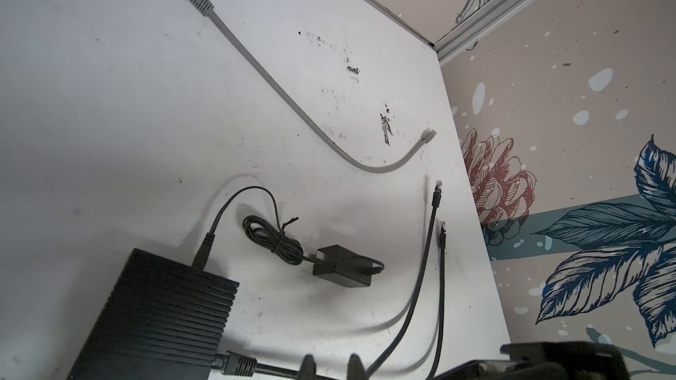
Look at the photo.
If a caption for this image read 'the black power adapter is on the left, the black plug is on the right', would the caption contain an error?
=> Yes
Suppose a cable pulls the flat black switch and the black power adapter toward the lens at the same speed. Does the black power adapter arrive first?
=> No
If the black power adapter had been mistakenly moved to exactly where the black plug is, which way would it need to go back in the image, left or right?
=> Right
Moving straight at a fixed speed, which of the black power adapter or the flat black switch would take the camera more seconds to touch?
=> The black power adapter
